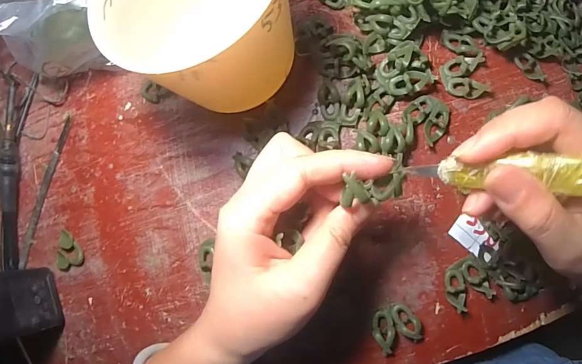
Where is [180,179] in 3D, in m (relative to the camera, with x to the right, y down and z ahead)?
(-0.086, 0.000, 0.293)

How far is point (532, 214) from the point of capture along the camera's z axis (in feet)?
0.441

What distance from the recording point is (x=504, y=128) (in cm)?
14.0

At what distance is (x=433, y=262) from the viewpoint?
0.261 m

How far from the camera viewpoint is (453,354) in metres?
0.253

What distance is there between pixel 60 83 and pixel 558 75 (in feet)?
1.484

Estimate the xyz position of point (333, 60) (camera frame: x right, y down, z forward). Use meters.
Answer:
(0.031, -0.090, 0.274)

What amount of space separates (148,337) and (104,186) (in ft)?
0.428

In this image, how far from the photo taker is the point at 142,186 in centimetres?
29.6

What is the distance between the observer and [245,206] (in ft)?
0.609

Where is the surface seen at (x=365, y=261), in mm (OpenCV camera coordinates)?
(53, 58, 270)

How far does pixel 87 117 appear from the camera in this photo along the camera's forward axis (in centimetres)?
31.0

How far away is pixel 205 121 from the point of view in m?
0.292

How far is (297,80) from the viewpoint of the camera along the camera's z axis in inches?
11.11
